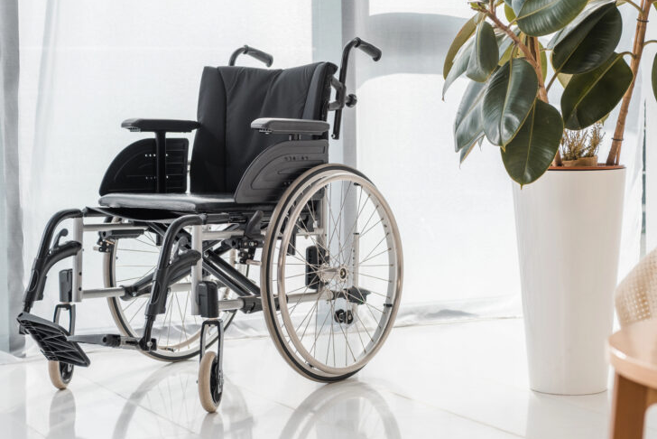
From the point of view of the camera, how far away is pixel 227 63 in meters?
3.08

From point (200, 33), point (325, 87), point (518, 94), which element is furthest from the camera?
point (200, 33)

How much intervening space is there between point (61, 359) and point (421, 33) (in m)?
1.78

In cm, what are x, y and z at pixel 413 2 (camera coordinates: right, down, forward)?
(30, -77, 331)

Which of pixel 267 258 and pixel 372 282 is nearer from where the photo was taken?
pixel 267 258

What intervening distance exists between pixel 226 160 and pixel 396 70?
85 centimetres

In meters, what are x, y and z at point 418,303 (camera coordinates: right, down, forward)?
(0.32, 0.30, 3.37)

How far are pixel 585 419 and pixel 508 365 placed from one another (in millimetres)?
591

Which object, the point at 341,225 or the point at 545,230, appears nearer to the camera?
the point at 545,230

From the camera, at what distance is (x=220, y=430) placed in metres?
2.13

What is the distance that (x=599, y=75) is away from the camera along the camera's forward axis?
229cm

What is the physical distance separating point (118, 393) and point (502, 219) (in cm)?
163

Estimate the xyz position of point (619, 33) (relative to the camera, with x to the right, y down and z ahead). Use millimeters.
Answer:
(690, -440, 2197)

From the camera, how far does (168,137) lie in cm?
283

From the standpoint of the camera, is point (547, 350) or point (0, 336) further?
point (0, 336)

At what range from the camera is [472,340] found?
10.1 feet

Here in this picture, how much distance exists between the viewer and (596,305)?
2.37 metres

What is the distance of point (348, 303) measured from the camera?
256 cm

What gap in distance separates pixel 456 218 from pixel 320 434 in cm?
150

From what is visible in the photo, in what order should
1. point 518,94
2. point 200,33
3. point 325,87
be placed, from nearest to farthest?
point 518,94, point 325,87, point 200,33

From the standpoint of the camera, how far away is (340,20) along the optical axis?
325 centimetres

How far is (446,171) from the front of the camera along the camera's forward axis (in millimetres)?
3392

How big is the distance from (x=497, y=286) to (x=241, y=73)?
4.36 feet
